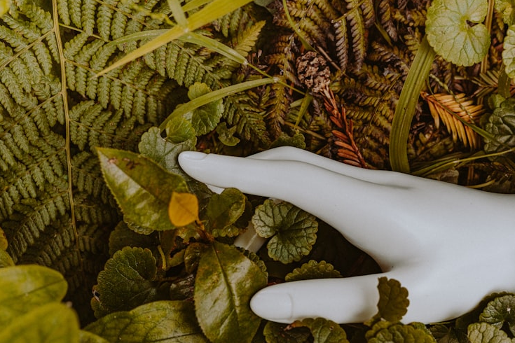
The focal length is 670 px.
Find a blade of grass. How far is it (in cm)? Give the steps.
Location: (409, 107)
Edges: (392, 169), (424, 37)
Apparent span = sqrt((424 - 392)^2 + (169 - 37)^2) = 136 px
Real span: about 5.9 cm
Depth = focal length * real span / apparent span = 670 * 5.9 / 136 = 29.1 cm
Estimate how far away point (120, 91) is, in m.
0.287
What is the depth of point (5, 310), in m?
0.219
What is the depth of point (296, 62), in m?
0.294
